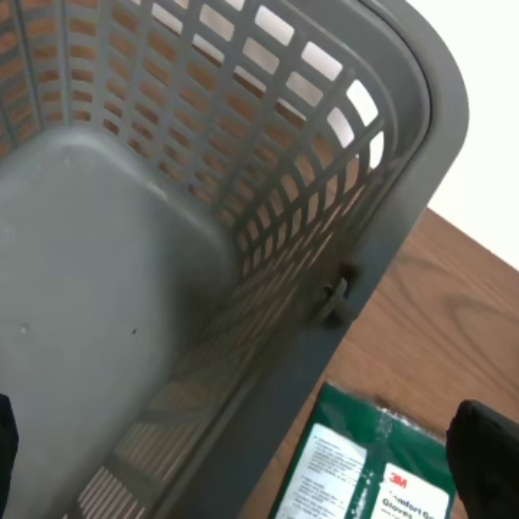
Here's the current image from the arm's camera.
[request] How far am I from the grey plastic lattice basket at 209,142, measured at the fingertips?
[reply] Around 0.321 meters, I'd say.
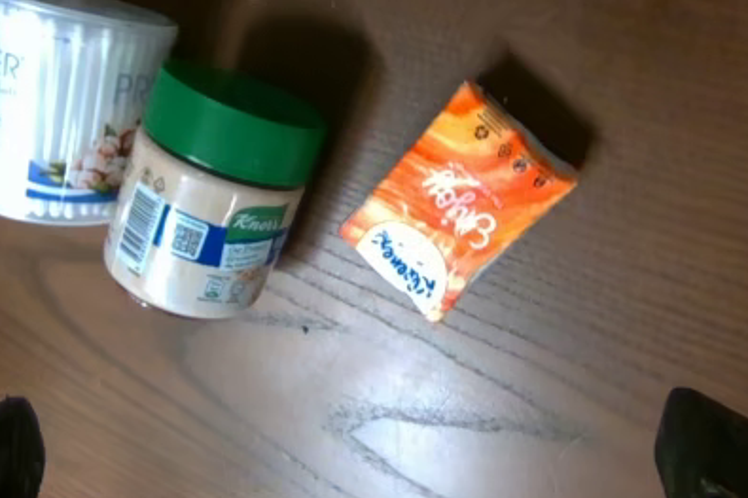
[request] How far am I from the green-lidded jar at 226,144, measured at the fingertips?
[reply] Around 0.131 meters, I'd say.
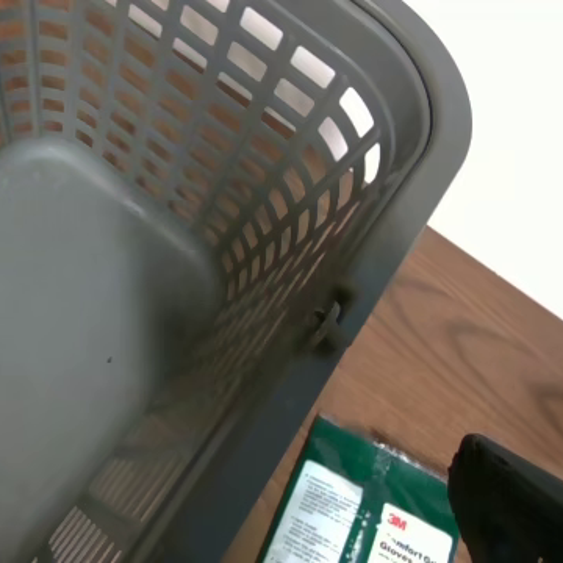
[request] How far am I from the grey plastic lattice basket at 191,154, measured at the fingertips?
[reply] Around 0.320 meters, I'd say.
